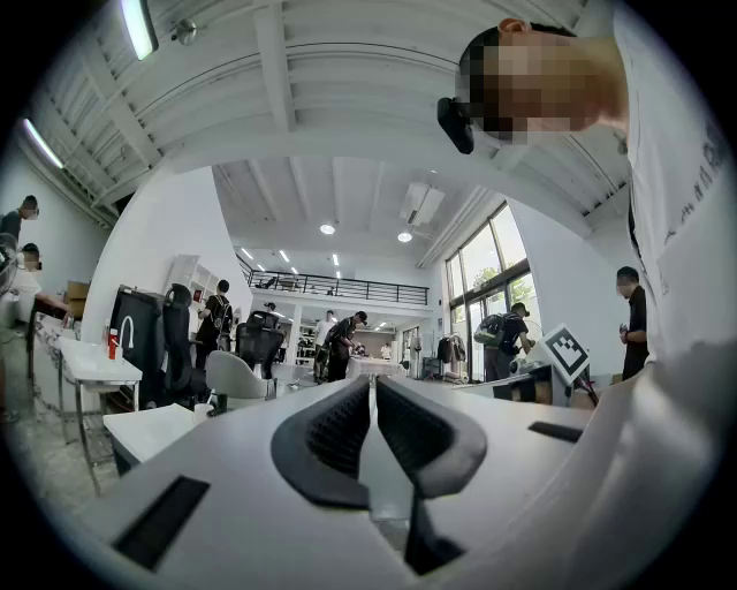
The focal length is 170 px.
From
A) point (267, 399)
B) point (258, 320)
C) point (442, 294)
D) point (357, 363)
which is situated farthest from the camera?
point (442, 294)

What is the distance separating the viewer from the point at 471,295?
441.9 centimetres

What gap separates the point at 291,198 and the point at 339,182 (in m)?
2.03

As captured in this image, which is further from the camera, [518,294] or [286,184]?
[286,184]

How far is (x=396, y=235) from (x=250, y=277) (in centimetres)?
610.5

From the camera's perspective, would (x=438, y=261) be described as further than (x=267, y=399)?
Yes

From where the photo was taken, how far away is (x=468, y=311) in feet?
15.02

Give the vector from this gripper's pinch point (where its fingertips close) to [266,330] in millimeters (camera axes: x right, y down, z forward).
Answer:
(-967, 301, 1399)

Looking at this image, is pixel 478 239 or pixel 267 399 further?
pixel 478 239

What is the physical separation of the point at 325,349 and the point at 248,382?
214.4 cm

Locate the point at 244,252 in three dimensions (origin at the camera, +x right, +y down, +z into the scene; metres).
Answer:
(-5.924, -1.957, 7.300)

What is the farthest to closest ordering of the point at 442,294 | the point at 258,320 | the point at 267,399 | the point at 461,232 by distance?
1. the point at 442,294
2. the point at 461,232
3. the point at 258,320
4. the point at 267,399

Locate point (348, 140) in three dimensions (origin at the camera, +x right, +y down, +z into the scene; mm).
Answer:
(-139, -1146, 1044)

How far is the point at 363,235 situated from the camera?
6872mm

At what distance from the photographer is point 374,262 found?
22.676 feet

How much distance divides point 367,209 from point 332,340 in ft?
16.05

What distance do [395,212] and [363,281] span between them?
2806mm

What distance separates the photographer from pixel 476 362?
397.7 cm

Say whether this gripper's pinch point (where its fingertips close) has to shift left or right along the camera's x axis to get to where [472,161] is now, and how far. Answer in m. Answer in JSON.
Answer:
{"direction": "right", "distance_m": 0.841}

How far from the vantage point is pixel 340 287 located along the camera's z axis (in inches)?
259.21

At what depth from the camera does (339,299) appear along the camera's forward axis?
612.6 cm

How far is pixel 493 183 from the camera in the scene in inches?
47.06

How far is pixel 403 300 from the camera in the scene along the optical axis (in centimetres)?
648.5

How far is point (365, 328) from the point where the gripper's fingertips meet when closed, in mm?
6993

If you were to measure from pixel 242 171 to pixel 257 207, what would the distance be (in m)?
1.70

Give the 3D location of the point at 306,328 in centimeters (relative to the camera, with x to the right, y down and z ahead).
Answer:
(-227.8, 136.1, 631.9)

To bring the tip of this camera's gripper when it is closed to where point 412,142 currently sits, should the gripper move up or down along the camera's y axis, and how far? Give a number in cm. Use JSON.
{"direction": "up", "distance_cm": 117.4}
